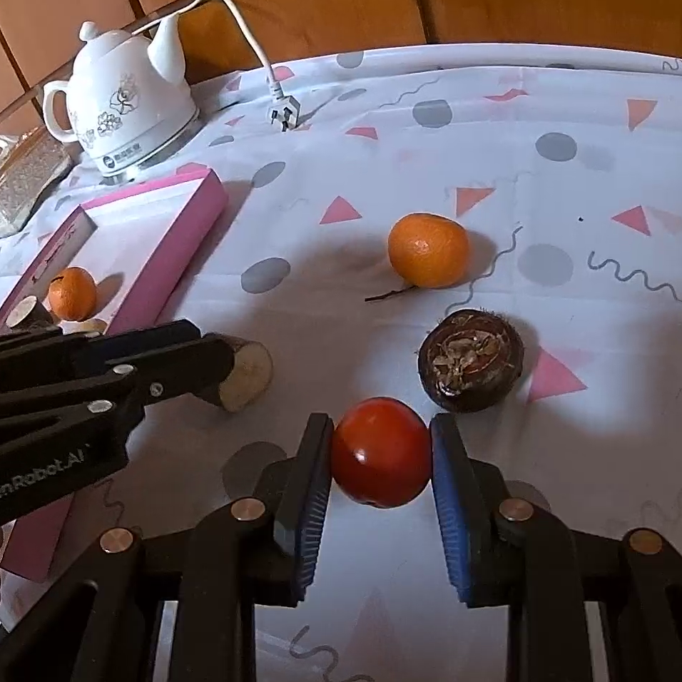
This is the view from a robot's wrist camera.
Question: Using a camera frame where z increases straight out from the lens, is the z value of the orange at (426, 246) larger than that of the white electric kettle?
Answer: No.

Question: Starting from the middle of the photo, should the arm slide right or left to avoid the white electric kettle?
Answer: Right.

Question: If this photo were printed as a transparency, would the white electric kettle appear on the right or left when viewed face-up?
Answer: Left.

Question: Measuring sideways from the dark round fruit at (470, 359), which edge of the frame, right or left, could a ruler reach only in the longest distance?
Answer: Left.

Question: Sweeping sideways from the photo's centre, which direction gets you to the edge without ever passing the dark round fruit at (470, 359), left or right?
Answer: Left.

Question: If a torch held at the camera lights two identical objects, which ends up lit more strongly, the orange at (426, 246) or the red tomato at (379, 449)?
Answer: The red tomato.

